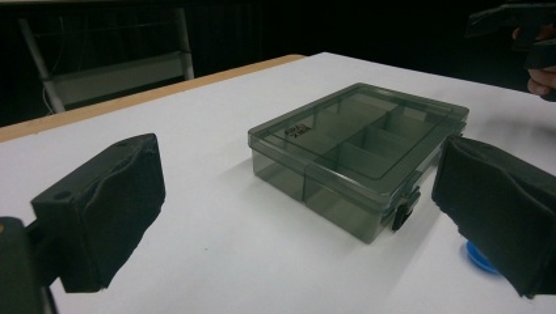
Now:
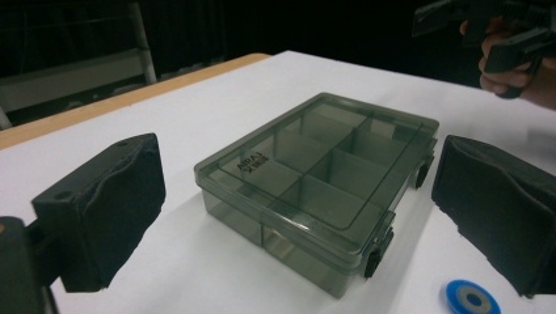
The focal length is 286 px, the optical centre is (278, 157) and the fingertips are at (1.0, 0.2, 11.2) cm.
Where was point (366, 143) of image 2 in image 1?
[398, 123]
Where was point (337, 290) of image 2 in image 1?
[368, 236]
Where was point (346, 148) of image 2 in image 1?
[380, 126]
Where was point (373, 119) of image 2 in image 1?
[405, 107]
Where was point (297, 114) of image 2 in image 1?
[335, 98]
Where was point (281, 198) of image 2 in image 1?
[323, 155]
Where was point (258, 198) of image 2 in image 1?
[304, 155]
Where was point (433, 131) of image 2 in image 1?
[462, 116]
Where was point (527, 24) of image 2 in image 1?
out of view
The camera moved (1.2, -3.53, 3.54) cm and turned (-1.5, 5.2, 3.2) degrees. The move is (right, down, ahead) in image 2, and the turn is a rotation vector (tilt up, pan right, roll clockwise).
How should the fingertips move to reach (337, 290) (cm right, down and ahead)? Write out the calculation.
Match in image 1: (368, 236)
Lens distortion: small
With the camera's turn undone = (368, 236) rotated by (1.5, -5.2, -3.2) degrees = (344, 222)
Shift in y = 222 - 290 = -68 px
Pixels from centre = 222 - 157 = 65 px
Depth = (focal length × move down - pixels from centre × move ahead) / shift = (286 × (-3.53) - 65 × 3.54) / (-68) = (-1009.58 - 230.1) / (-68) = -1239.68 / (-68) = 18.2 cm
Right of the camera = (x - centre x) × depth / focal length = (337 - 278) × 18.2 / 286 = 3.8 cm
Down from the camera = (y - centre y) × depth / focal length = (290 - 157) × 18.2 / 286 = 8.5 cm
From the fingertips = (right, down, depth) - fingertips = (3.8, 8.5, 18.2) - (1.0, 0.2, 11.2) = (2.8, 8.3, 7.0) cm
If I closed now, would that point be between the fingertips? no
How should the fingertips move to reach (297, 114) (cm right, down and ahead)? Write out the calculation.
Match in image 1: (335, 98)
Lens distortion: small
With the camera's turn undone = (335, 98) rotated by (1.5, -5.2, -3.2) degrees = (305, 89)
Shift in y = 89 - 114 = -25 px
Pixels from centre = 89 - 157 = -68 px
Depth = (focal length × move down - pixels from centre × move ahead) / shift = (286 × (-3.53) - (-68) × 3.54) / (-25) = (-1009.58 - (-240.72)) / (-25) = -768.86 / (-25) = 30.8 cm
Right of the camera = (x - centre x) × depth / focal length = (297 - 278) × 30.8 / 286 = 2.0 cm
Down from the camera = (y - centre y) × depth / focal length = (114 - 157) × 30.8 / 286 = -4.6 cm
From the fingertips = (right, down, depth) - fingertips = (2.0, -4.6, 30.8) - (1.0, 0.2, 11.2) = (1.0, -4.8, 19.6) cm
If I closed now, would that point be between the fingertips? no
